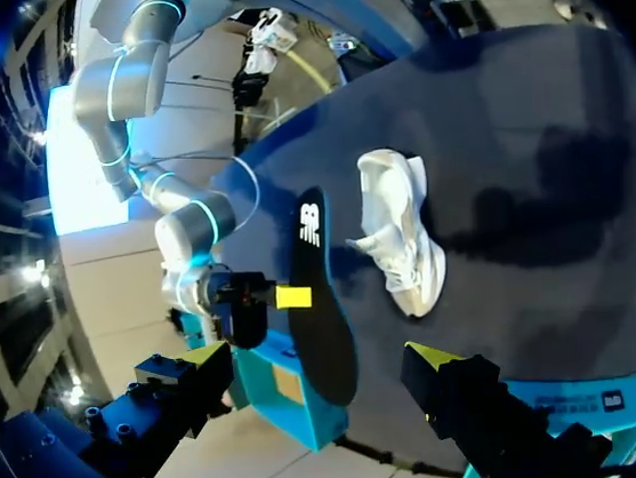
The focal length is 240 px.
Operator: is the shoe at <402, 233> nearer to camera compared to the insole at <325, 307>
Robot: no
Operator: If I'm looking through this camera, how far away is the point at <388, 213> (cm)? Say it as you would aloud.
Robot: forty-two centimetres
Operator: i need the depth for the point at <352, 48>
(in cm) Say it as you would aloud.
Robot: eighty-nine centimetres
Operator: I'd like the distance from the camera to the point at <476, 276>. (in cm) Say it as you would aloud.
Robot: thirty-four centimetres
Operator: What's nearer the camera in this picture, the point at <496, 132> or the point at <196, 157>?
Robot: the point at <496, 132>
Operator: From this vantage point, how far off is the point at <152, 336> (cm)? Say it as you would aloud.
Robot: one hundred ninety-one centimetres
